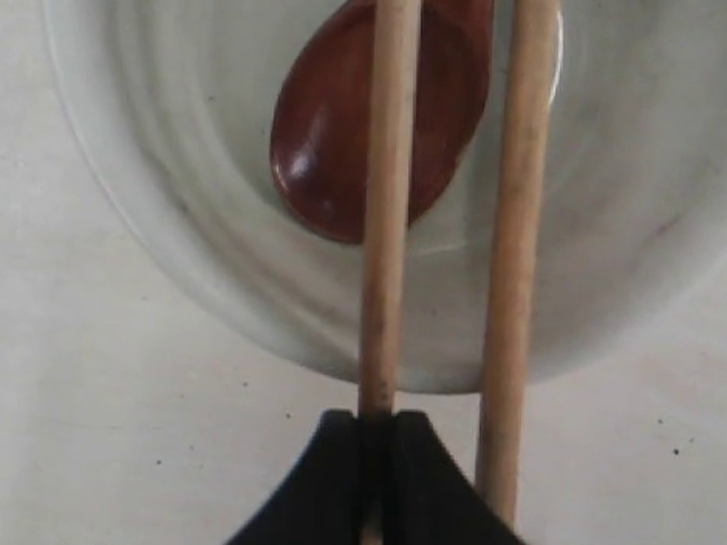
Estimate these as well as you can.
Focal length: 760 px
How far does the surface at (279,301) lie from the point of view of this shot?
12.7 cm

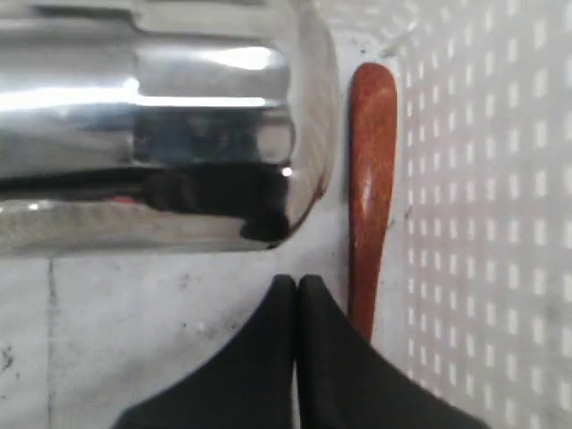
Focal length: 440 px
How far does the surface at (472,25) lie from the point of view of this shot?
11.8 cm

